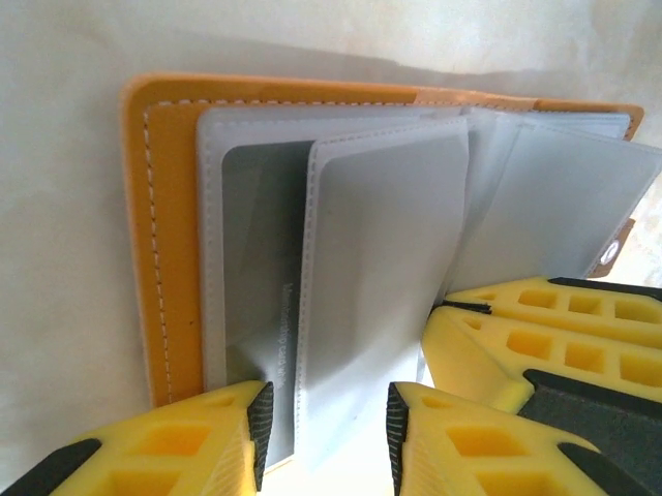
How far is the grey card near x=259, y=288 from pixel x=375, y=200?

About 3.0 cm apart.

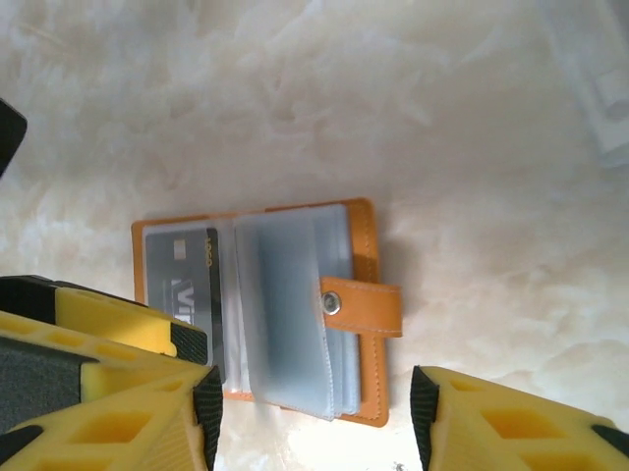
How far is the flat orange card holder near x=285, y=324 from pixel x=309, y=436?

About 6.2 cm apart.

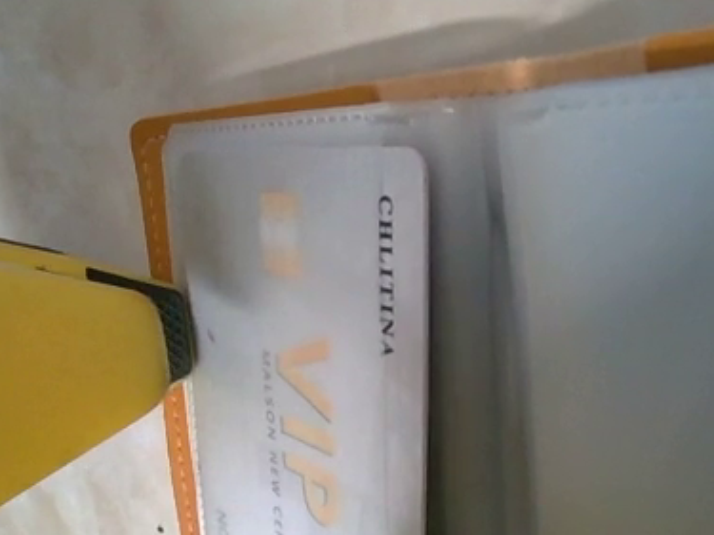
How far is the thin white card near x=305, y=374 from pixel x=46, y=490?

About 15.7 cm apart.

